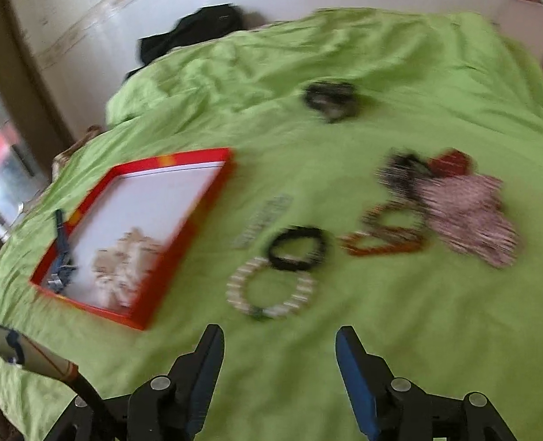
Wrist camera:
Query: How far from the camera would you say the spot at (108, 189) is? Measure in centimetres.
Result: 43.8 cm
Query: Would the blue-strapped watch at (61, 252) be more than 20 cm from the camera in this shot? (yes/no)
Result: yes
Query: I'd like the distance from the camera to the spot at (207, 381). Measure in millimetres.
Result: 77 mm
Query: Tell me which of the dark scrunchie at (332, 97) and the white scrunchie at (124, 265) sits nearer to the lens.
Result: the white scrunchie
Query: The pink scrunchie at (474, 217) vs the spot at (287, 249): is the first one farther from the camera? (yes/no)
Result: no
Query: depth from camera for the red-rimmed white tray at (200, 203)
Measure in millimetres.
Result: 297 mm
